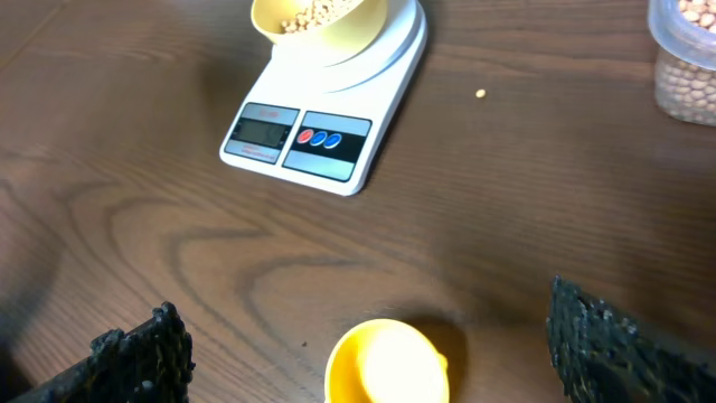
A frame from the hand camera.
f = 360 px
Q1. Find the depth of the spot at 573,361. Report lengths in mm. Digits only.
A1. 84

Q2. What is the distance between the camera and the spot at 656,275? Report lengths in mm. Digits only.
A2. 192

Q3. For this image, determine the depth of the spot at 700,171. Report lengths in mm. Digits only.
A3. 208

Q4. Is the spot at 376,251 set back farther from the camera than the spot at 175,289? Return a boolean.
A4. false

Q5. Checking: how far is the spot at 84,74 from my camera right now? Report lengths in mm. Digits only.
A5. 571

